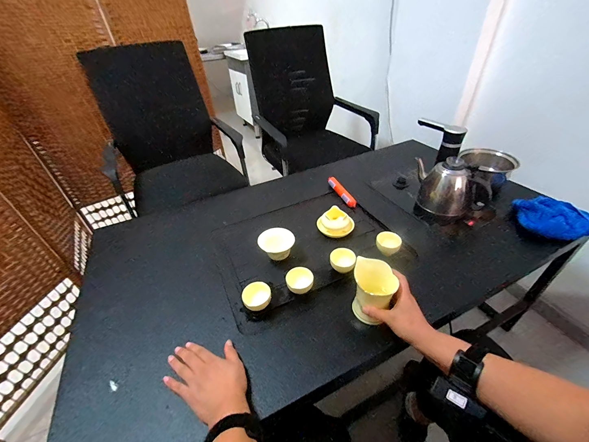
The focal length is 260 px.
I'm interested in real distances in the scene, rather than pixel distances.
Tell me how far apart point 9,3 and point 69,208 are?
0.837m

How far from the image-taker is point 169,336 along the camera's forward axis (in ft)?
1.770

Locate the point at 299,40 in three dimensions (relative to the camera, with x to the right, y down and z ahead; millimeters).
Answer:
(31, -1012, 1481)

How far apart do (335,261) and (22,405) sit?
4.030ft

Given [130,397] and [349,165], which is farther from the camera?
[349,165]

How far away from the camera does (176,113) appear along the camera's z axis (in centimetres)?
152.1

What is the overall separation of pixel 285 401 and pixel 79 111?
151.4cm

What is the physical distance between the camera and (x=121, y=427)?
1.372 ft

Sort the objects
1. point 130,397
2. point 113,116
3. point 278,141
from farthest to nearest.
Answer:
point 113,116 > point 278,141 > point 130,397

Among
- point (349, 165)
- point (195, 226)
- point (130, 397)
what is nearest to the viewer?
point (130, 397)

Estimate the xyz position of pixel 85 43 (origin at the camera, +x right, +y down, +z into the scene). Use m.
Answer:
(-0.913, -0.776, 1.154)

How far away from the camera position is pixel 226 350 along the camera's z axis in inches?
19.14

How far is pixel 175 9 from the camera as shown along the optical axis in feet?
4.788

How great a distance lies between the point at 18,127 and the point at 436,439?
1908 millimetres

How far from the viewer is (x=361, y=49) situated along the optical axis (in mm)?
1732

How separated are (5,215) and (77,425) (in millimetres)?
782

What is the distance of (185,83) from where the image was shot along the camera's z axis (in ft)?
4.840

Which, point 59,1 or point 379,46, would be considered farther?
point 379,46

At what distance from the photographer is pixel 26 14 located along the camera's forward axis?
1.007 meters

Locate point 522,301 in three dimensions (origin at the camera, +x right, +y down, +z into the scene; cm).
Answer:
(86.8, 30.8, 100.7)

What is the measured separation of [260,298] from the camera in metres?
0.552

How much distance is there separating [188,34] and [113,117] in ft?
2.206
